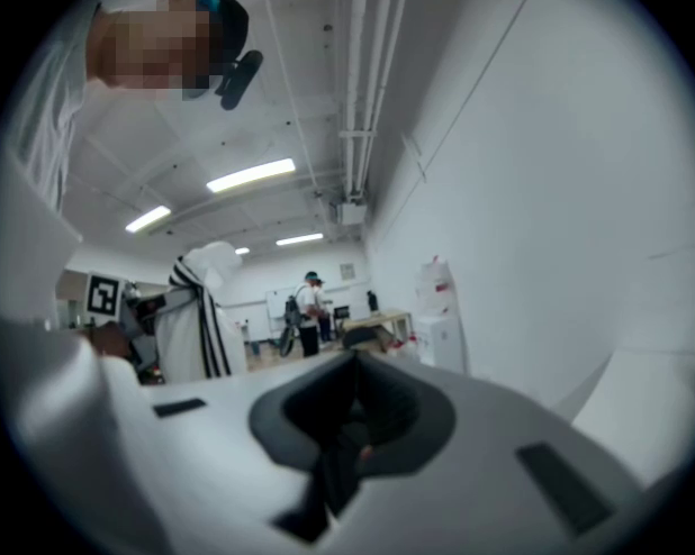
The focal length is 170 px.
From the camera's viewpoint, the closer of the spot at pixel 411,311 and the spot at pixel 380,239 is the spot at pixel 411,311.
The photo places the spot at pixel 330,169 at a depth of two hundred eighty-three centimetres.
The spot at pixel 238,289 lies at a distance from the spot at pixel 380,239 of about five hundred three centimetres.
